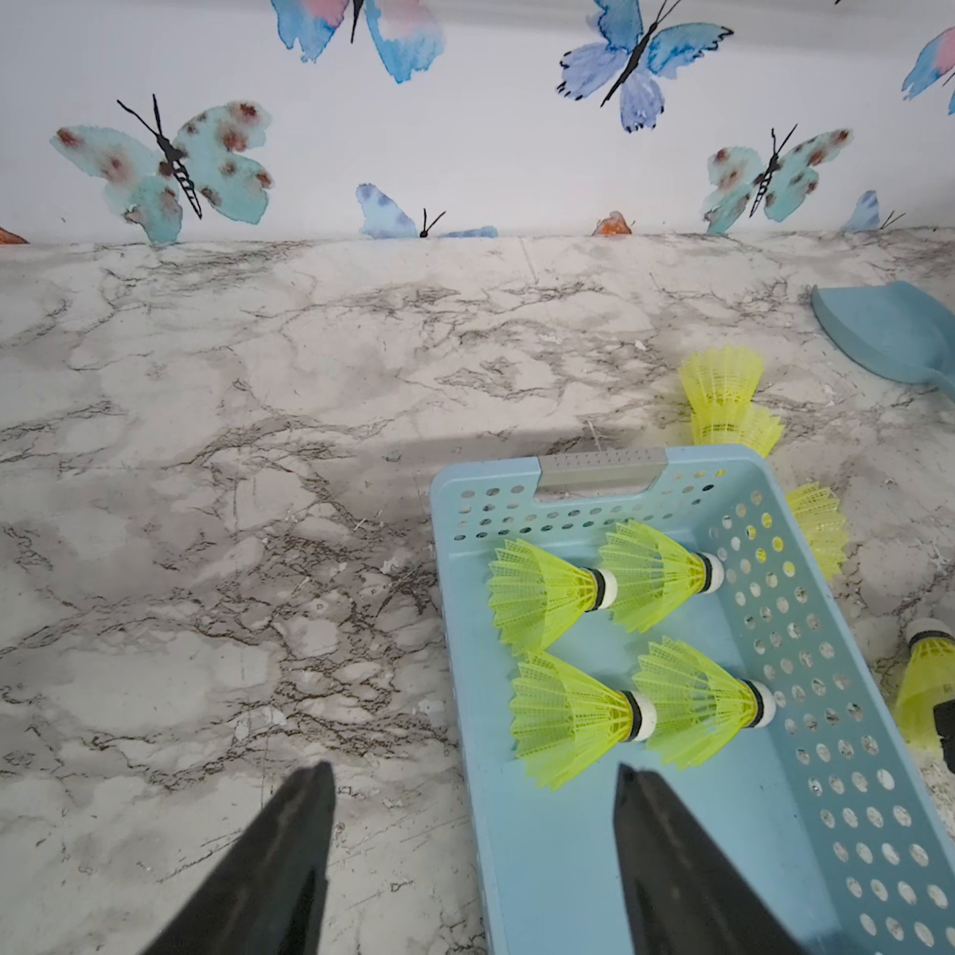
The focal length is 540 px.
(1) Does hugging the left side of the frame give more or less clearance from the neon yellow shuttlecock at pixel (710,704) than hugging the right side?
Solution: more
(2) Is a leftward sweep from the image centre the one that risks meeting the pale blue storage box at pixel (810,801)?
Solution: no
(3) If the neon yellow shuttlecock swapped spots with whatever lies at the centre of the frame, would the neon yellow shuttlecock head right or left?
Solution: left
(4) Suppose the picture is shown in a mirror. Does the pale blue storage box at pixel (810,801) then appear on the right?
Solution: no
